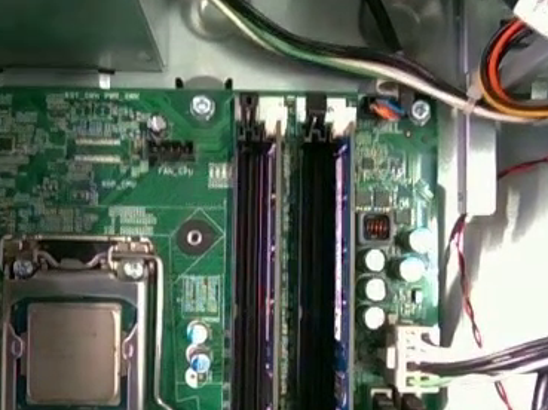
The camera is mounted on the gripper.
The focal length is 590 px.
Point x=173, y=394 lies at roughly 186 mm from the camera.
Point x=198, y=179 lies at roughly 195 mm from the camera.
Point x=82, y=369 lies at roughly 180 mm from the camera.
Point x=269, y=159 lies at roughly 189 mm from the camera.
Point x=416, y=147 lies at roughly 201 mm from the camera.
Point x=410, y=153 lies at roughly 201 mm from the camera.
